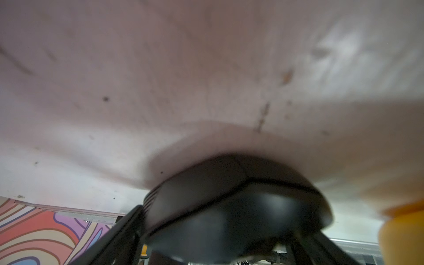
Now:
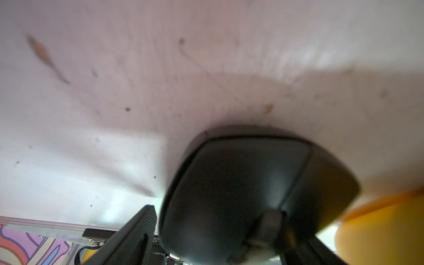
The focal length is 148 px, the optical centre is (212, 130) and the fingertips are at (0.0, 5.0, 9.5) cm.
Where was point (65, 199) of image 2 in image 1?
[90, 193]
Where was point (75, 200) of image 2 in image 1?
[98, 193]
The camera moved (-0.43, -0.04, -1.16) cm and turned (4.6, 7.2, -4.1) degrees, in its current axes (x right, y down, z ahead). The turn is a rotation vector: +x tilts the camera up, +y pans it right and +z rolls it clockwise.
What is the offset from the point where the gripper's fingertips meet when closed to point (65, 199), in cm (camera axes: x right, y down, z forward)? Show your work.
Match in image 1: (90, 193)
Lens distortion: small
Without the rotation = (90, 193) rotated by (-4.6, -7.2, 4.1) degrees = (43, 206)
Disparity in x = 43 - 65 = -22 px
Pixels from centre = 43 - 212 = -169 px
Depth = (focal length * move right - pixels from centre * move ahead) / disparity = (148 * (-0.43) - (-169) * (-1.16)) / (-22) = (-63.64 - 196.04) / (-22) = -259.68 / (-22) = 11.8 cm
Right of the camera ≈ -11.8 cm
Down from the camera ≈ 5.2 cm
Offset = (right, down, depth) - fingertips = (-11.8, 5.2, 11.8) - (0.0, 5.0, 9.5) = (-11.8, 0.2, 2.3) cm
Is that point where the fingertips would close? no
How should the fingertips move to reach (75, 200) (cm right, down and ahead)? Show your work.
Match in image 1: (98, 193)
Lens distortion: small
Without the rotation = (98, 193) rotated by (-4.6, -7.2, 4.1) degrees = (54, 206)
Disparity in x = 54 - 75 = -21 px
Pixels from centre = 54 - 212 = -158 px
Depth = (focal length * move right - pixels from centre * move ahead) / disparity = (148 * (-0.43) - (-158) * (-1.16)) / (-21) = (-63.64 - 183.28) / (-21) = -246.92 / (-21) = 11.8 cm
Right of the camera ≈ -11.0 cm
Down from the camera ≈ 5.2 cm
Offset = (right, down, depth) - fingertips = (-11.0, 5.2, 11.8) - (0.0, 5.0, 9.5) = (-11.0, 0.2, 2.3) cm
Is that point where the fingertips would close? no
